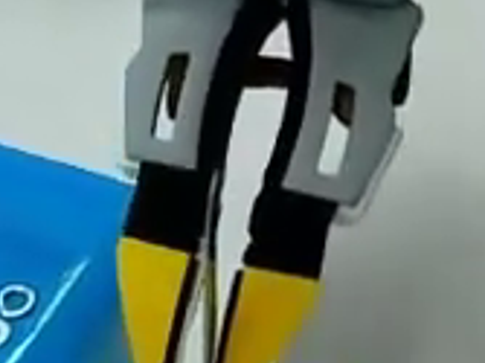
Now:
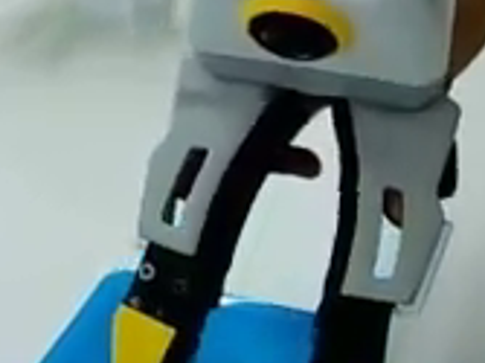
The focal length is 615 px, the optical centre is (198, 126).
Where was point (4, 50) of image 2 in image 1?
out of view
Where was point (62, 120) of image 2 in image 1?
out of view
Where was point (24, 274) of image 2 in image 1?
out of view
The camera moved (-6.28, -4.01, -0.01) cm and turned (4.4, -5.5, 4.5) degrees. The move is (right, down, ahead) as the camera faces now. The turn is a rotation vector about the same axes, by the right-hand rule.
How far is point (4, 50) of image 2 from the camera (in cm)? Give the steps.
Same point in image 1: out of view, so can't triangulate
Estimated depth ≈ 72.8 cm
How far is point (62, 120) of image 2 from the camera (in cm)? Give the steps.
Same point in image 1: out of view, so can't triangulate
Estimated depth ≈ 55.4 cm
